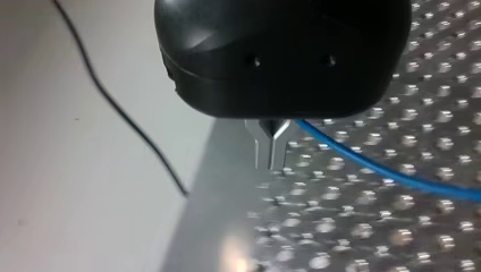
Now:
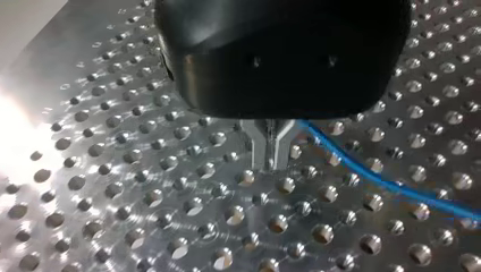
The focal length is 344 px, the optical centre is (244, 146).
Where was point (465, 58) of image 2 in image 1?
out of view
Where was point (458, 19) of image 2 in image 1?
out of view
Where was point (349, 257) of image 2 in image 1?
out of view
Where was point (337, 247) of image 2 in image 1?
out of view
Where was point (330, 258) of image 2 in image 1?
out of view
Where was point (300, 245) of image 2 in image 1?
out of view
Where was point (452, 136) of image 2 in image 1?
out of view
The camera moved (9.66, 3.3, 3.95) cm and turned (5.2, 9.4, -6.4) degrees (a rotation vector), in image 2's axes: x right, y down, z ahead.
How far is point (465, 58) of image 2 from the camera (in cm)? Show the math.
Match in image 1: out of view, so can't triangulate
Estimated depth ≈ 21.3 cm
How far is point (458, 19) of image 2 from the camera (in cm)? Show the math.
Match in image 1: out of view, so can't triangulate
Estimated depth ≈ 23.4 cm
